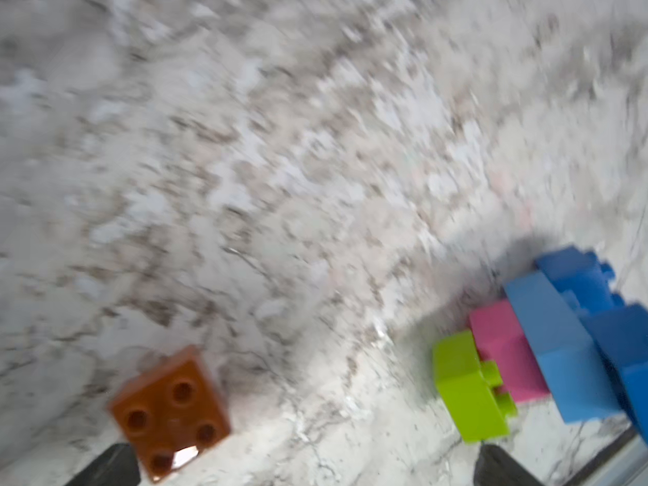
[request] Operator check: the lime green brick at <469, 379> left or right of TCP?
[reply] right
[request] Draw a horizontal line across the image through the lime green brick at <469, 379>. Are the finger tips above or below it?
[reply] below
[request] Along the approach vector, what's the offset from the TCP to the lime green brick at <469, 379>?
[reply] ~0.044 metres
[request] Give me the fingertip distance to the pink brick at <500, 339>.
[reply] ~0.103 metres
